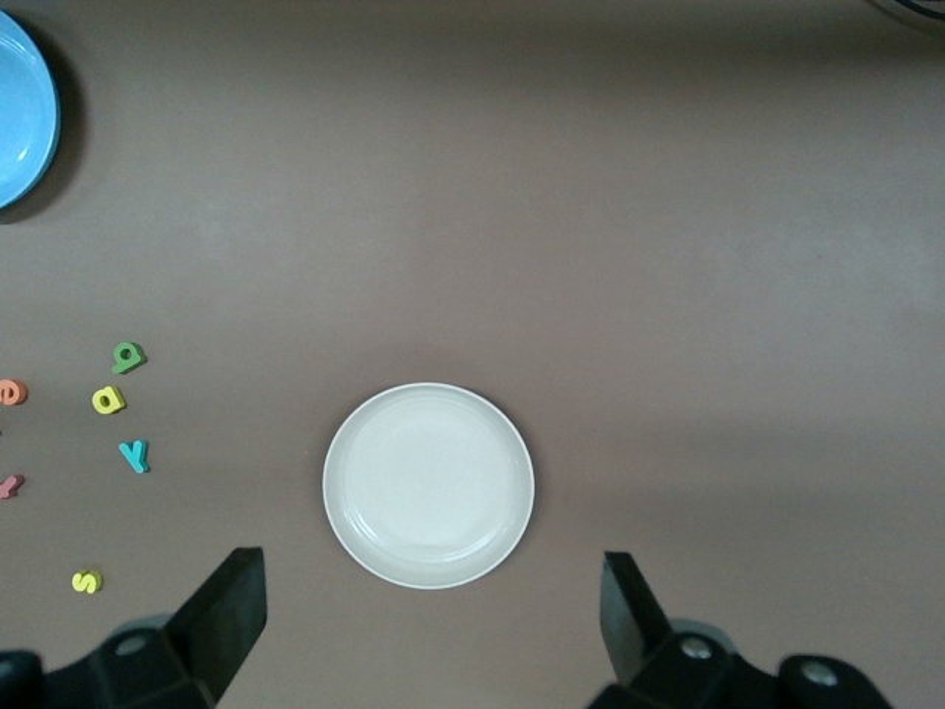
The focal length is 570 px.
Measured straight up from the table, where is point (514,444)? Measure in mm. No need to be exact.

17 mm.

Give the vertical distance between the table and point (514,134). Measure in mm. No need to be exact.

0 mm.

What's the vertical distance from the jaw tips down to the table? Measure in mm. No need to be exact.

385 mm.

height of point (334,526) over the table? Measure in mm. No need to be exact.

23 mm.

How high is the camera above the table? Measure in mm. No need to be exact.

543 mm.

